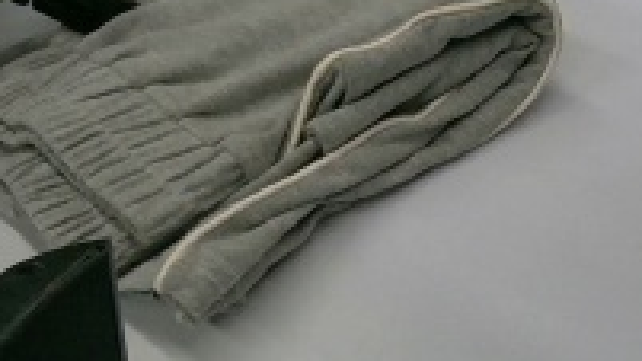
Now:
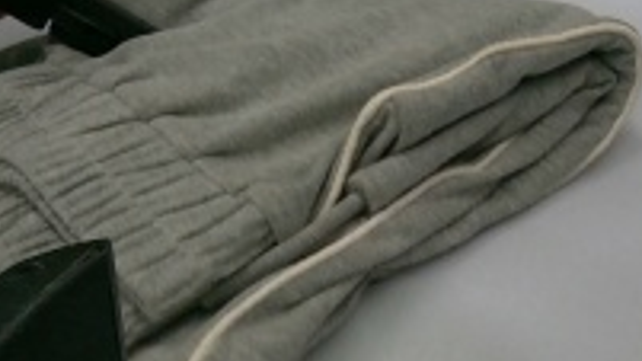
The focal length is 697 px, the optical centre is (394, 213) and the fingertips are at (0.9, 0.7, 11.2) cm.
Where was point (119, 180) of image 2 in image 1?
[117, 137]
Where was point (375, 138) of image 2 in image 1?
[327, 93]
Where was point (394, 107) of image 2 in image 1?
[341, 65]
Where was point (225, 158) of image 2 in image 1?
[206, 117]
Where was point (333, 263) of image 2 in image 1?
[290, 191]
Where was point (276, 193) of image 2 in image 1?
[246, 141]
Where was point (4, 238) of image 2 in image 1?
[22, 181]
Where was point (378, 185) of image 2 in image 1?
[328, 130]
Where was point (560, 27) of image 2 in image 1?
out of view
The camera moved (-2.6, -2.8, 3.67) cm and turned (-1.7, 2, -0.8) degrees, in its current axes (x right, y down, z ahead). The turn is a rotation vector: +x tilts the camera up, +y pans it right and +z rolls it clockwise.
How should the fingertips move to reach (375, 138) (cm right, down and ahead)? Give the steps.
Same point in image 1: (327, 93)
Lens distortion: small
Corrected for the turn = (327, 93) rotated by (1.7, -2, 0.8) degrees = (304, 70)
Shift in x = 304 - 375 = -71 px
Pixels from centre = 304 - 394 = -90 px
Depth = (focal length × move right - pixels from centre × move ahead) / shift = (697 × (-2.6) - (-90) × 3.67) / (-71) = (-1812.2 - (-330.3)) / (-71) = -1481.9 / (-71) = 20.9 cm
Right of the camera = (x - centre x) × depth / focal length = (375 - 394) × 20.9 / 697 = -0.6 cm
Down from the camera = (y - centre y) × depth / focal length = (138 - 213) × 20.9 / 697 = -2.2 cm
From the fingertips = (right, down, depth) - fingertips = (-0.6, -2.2, 20.9) - (0.9, 0.7, 11.2) = (-1.5, -2.9, 9.7) cm
Would closing now pinch that exact spot? no
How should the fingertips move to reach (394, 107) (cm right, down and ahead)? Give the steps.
Same point in image 1: (341, 65)
Lens distortion: small
Corrected for the turn = (341, 65) rotated by (1.7, -2, 0.8) degrees = (318, 42)
Shift in x = 318 - 394 = -76 px
Pixels from centre = 318 - 394 = -76 px
Depth = (focal length × move right - pixels from centre × move ahead) / shift = (697 × (-2.6) - (-76) × 3.67) / (-76) = (-1812.2 - (-278.92)) / (-76) = -1533.28 / (-76) = 20.2 cm
Right of the camera = (x - centre x) × depth / focal length = (394 - 394) × 20.2 / 697 = 0.0 cm
Down from the camera = (y - centre y) × depth / focal length = (107 - 213) × 20.2 / 697 = -3.1 cm
From the fingertips = (right, down, depth) - fingertips = (0.0, -3.1, 20.2) - (0.9, 0.7, 11.2) = (-0.9, -3.8, 9.0) cm
Would closing now pinch that exact spot? no
